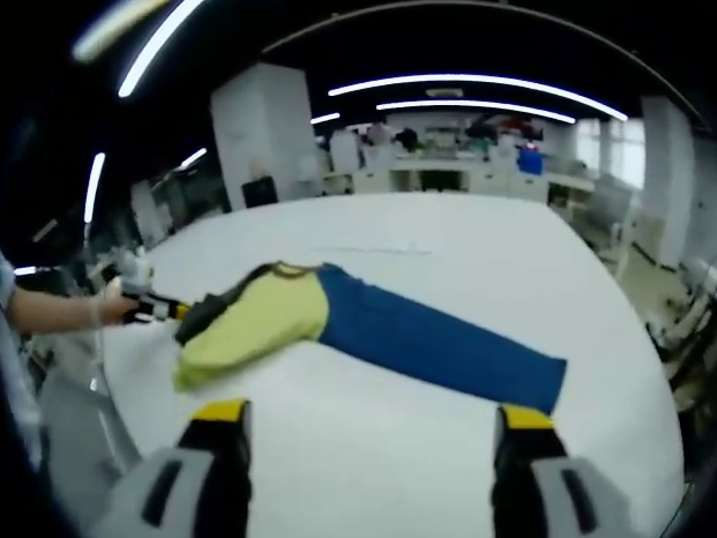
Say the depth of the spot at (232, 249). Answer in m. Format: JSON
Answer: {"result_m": 0.755}
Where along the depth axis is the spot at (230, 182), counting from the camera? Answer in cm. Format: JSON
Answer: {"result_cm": 284.1}
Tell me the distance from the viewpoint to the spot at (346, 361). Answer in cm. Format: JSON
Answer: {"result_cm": 27.9}
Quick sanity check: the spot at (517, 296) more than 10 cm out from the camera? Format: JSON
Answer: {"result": true}
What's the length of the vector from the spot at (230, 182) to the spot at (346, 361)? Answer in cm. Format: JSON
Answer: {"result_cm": 336.3}
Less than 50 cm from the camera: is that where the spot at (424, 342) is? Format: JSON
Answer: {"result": true}
